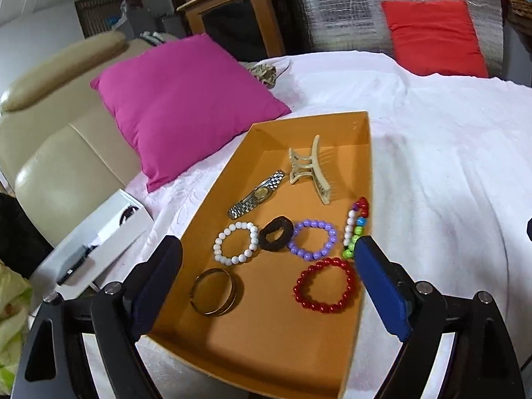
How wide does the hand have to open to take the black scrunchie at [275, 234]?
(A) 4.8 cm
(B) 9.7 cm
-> A
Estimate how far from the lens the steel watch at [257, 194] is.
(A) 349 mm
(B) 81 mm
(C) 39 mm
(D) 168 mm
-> A
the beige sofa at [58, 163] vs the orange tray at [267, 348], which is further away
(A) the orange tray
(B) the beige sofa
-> B
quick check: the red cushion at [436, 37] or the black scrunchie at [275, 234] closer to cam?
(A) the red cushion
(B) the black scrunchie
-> B
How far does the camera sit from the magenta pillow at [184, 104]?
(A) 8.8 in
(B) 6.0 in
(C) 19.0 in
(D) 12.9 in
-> C
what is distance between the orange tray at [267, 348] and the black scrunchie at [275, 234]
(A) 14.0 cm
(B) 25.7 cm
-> A
